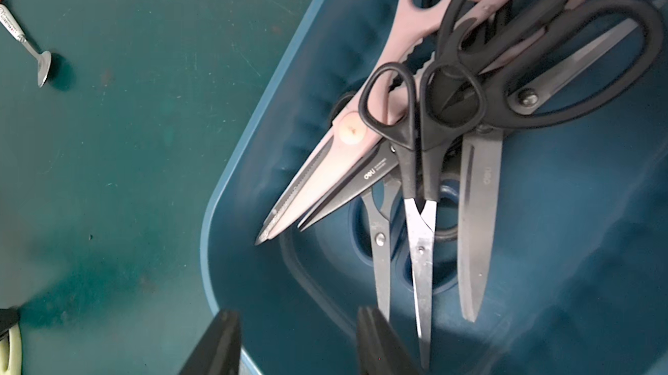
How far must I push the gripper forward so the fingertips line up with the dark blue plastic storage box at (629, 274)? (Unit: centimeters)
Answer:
approx. 3.8 cm
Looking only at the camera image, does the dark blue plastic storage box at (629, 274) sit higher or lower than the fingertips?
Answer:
higher
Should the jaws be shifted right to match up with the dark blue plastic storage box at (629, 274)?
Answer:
yes
